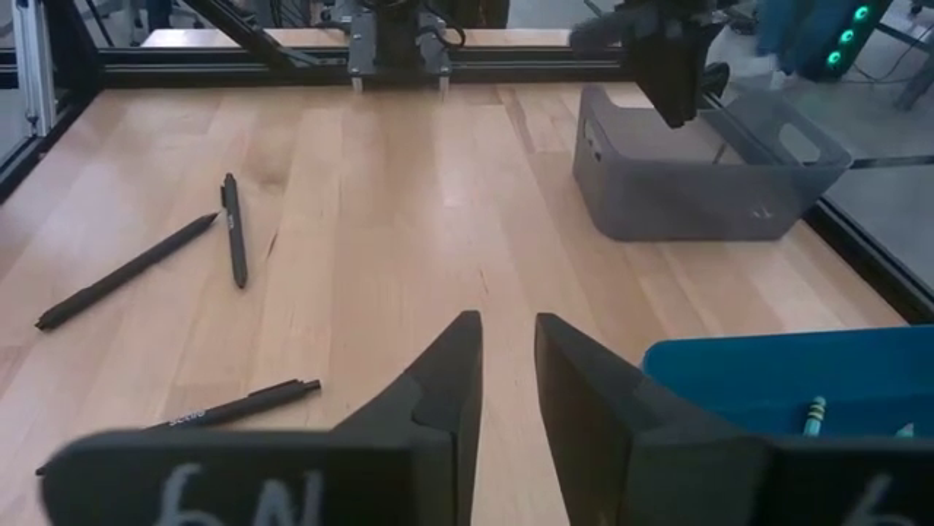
With 50 cm more along my pointing direction, would I still be short of the loose pens at (234, 227)?
A) Yes
B) No
B) No
From the wrist camera, does the loose pens at (234, 227) show up left or right of the gripper?
A) right
B) left
B) left
